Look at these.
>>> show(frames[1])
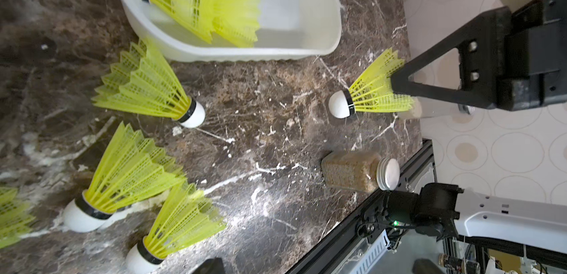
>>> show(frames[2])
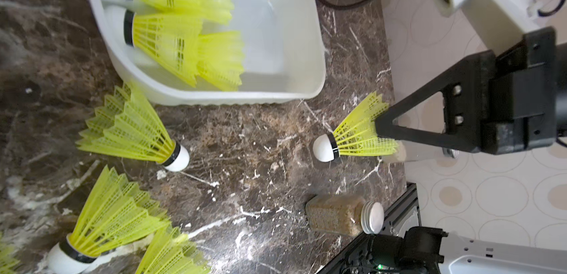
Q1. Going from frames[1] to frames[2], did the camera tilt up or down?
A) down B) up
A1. B)

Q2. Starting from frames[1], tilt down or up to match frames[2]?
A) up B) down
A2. A)

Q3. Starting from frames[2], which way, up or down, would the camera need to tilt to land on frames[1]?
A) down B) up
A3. A)

